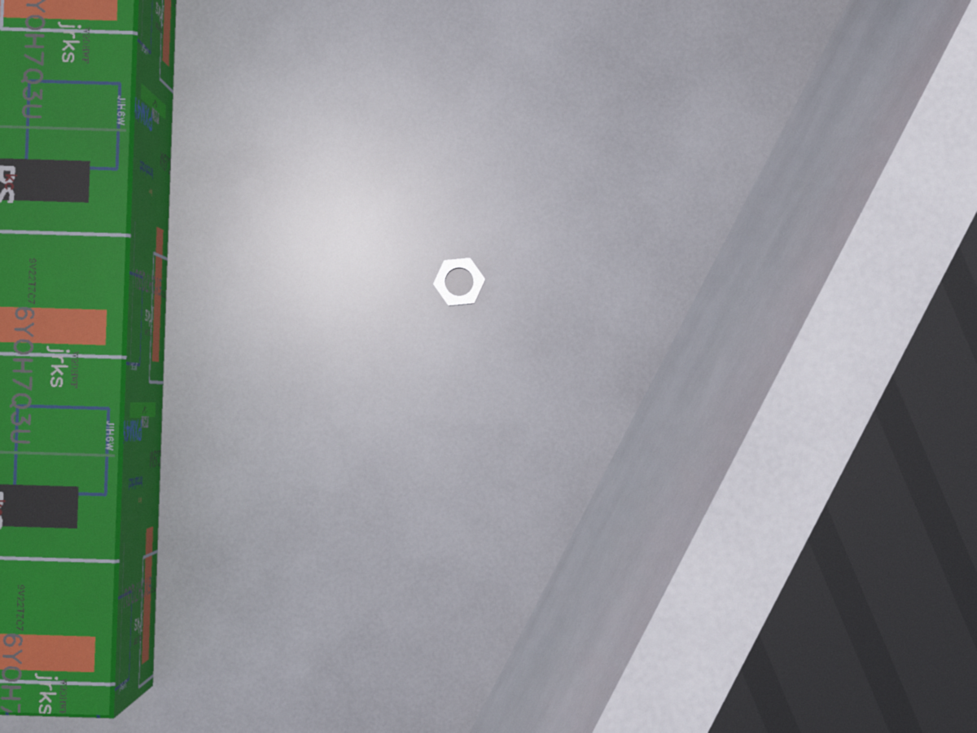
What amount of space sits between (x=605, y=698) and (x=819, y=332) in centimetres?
5.2

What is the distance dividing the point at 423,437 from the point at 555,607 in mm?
62

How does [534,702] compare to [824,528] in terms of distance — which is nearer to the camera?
[534,702]

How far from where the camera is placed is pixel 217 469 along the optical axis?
37.1 centimetres

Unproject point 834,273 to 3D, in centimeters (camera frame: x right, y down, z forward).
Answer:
(4.2, -1.1, 20.5)

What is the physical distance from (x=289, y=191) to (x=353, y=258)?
0.067 ft

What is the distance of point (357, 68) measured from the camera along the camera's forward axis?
1.224ft

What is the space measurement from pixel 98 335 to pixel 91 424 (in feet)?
0.06

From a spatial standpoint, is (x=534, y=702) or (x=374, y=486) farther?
(x=374, y=486)

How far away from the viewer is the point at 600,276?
372mm

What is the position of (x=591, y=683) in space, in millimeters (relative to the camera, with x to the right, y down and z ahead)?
(14, 42, 225)

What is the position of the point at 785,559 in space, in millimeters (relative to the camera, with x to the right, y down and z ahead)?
(36, 23, 204)

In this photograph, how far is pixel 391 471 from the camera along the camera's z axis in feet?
1.22

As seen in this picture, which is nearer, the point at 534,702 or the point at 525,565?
the point at 534,702

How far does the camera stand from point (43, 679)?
1.084 ft

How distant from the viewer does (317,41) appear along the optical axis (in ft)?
1.22

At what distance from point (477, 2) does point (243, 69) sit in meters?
0.05

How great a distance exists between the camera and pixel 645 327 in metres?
0.37

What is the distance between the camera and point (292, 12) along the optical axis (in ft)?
1.23

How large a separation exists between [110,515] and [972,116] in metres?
0.19

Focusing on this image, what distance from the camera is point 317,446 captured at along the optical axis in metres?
0.37
